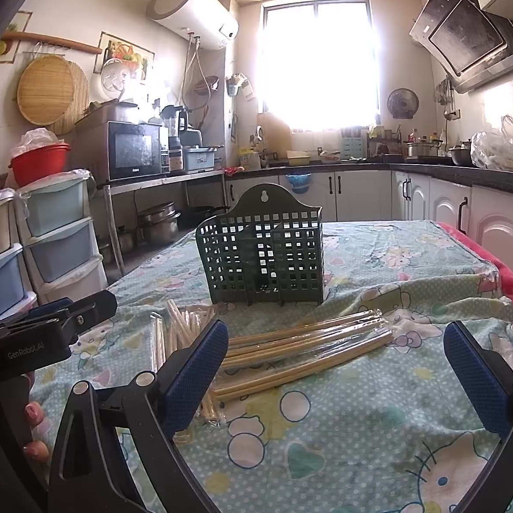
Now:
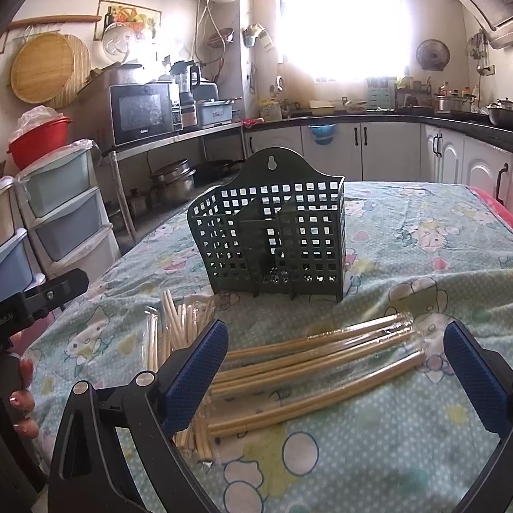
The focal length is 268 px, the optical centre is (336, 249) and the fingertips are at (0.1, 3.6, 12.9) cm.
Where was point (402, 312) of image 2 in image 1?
[372, 309]
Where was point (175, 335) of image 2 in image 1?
[181, 329]
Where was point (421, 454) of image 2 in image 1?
[396, 399]
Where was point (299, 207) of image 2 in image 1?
[286, 233]
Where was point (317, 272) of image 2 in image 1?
[301, 281]
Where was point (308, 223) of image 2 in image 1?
[294, 244]
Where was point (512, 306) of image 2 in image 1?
[466, 300]
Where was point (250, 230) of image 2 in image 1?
[247, 248]
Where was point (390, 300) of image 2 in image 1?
[362, 301]
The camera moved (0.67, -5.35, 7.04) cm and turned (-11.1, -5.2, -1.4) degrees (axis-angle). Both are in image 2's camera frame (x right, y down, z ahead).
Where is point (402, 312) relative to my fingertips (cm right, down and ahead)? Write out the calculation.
In image 1: (372, 309)
Lens distortion: small
Corrected for the turn = (372, 309) rotated by (11.1, 5.2, 1.4) degrees = (395, 258)
Parallax in y = 258 - 312 = -54 px
Pixels from centre = 258 - 249 = 9 px
Depth = (focal length × move down - pixels from centre × move ahead) / parallax = (268 × (-5.35) - 9 × 7.04) / (-54) = (-1433.8 - 63.36) / (-54) = -1497.16 / (-54) = 27.7 cm
Right of the camera ≈ 7.1 cm
Down from the camera ≈ 6.8 cm
From the fingertips = (right, down, depth) - fingertips = (7.1, 6.8, 27.7) - (0.1, 3.6, 12.9) = (7.0, 3.2, 14.8) cm
Between the fingers? no
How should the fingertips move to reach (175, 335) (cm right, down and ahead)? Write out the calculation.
In image 1: (181, 329)
Lens distortion: large, but it mostly cancels out here
Corrected for the turn = (181, 329) rotated by (11.1, 5.2, 1.4) degrees = (216, 269)
Parallax in y = 269 - 335 = -66 px
Pixels from centre = 269 - 249 = 20 px
Depth = (focal length × move down - pixels from centre × move ahead) / parallax = (268 × (-5.35) - 20 × 7.04) / (-66) = (-1433.8 - 140.8) / (-66) = -1574.6 / (-66) = 23.9 cm
Right of the camera ≈ -17.4 cm
Down from the camera ≈ 9.3 cm
From the fingertips = (right, down, depth) - fingertips = (-17.4, 9.3, 23.9) - (0.1, 3.6, 12.9) = (-17.5, 5.7, 11.0) cm
Between the fingers? no
